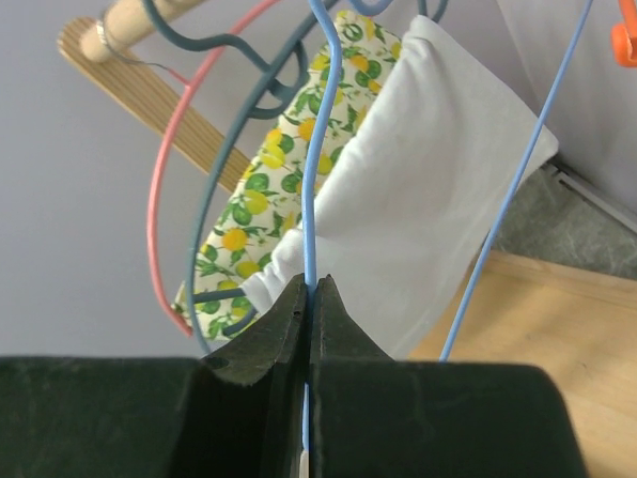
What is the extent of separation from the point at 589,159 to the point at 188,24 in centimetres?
57.6

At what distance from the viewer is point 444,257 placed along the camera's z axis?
395 millimetres

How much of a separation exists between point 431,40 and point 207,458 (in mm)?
361

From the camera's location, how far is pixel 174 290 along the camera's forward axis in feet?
2.284

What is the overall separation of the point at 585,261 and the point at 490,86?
1.112 ft

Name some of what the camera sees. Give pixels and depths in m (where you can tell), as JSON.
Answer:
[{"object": "thin light-blue hanger", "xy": [309, 195]}, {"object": "teal hanger", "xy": [227, 142]}, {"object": "lemon-print cloth", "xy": [246, 217], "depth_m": 0.400}, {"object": "pink wire hanger", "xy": [154, 196]}, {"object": "white cloth", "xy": [426, 195], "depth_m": 0.375}]

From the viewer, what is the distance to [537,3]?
0.452 m

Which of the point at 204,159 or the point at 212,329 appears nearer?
the point at 212,329

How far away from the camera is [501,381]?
3.3 cm

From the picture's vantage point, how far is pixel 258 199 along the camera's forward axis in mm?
400

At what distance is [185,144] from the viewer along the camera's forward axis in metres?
0.476

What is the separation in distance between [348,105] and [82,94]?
30.8cm

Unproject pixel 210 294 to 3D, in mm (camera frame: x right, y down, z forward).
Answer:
(-101, 52, 395)

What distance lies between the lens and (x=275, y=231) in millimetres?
410

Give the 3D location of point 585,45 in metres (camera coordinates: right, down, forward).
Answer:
(0.286, -0.207, 0.436)

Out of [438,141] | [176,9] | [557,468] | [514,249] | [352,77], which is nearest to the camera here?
[557,468]

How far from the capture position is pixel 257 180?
1.313 ft

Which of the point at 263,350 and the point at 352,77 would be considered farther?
the point at 352,77
